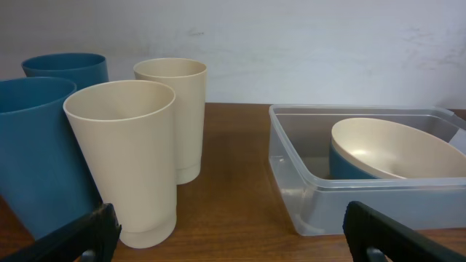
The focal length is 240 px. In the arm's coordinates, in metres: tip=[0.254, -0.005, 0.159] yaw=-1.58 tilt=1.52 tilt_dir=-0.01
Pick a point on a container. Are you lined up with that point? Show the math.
Container: at (423, 202)
Spot straight below the gripper: below the picture
Error right in the picture ≈ 0.218 m
Error up in the picture ≈ 0.121 m
Picture right, in the arm's axes = (cos(yaw), sin(yaw)) = (cos(-1.58), sin(-1.58)) = (-0.009, -1.000)
Picture up, in the arm's axes = (-sin(yaw), cos(yaw)) = (1.000, -0.009)
Move = error right × picture right + error up × picture up = 0.218 × (-0.009, -1.000) + 0.121 × (1.000, -0.009) = (0.119, -0.219) m
Target = tip + move = (0.254, -0.005) + (0.119, -0.219) = (0.373, -0.224) m
Distance to move = √(0.119² + (-0.219)²) = 0.249 m
Lined up (within 0.02 m)? 0.249 ≥ 0.02, so no
